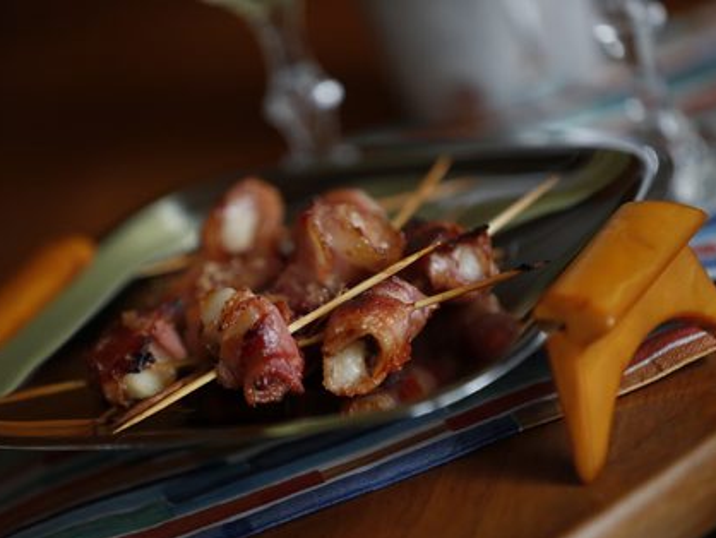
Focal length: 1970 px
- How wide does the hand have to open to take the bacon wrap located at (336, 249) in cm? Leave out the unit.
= 3.0
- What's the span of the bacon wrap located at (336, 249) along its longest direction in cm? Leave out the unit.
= 4.5
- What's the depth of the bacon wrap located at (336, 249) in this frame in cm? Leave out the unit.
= 67.0
